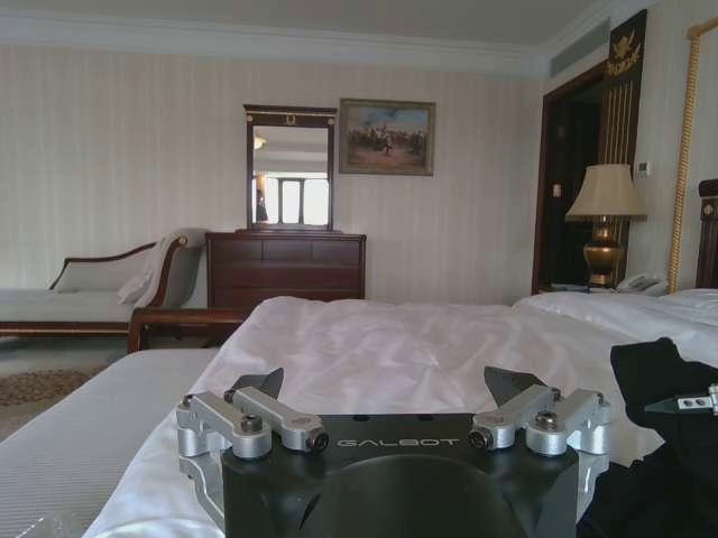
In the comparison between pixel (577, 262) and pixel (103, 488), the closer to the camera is pixel (103, 488).
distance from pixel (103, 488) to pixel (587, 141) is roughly 393 centimeters
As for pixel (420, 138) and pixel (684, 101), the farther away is pixel (420, 138).
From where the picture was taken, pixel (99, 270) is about 341 centimeters away.
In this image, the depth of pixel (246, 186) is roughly 359 centimeters.
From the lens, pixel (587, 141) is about 361 centimeters away.
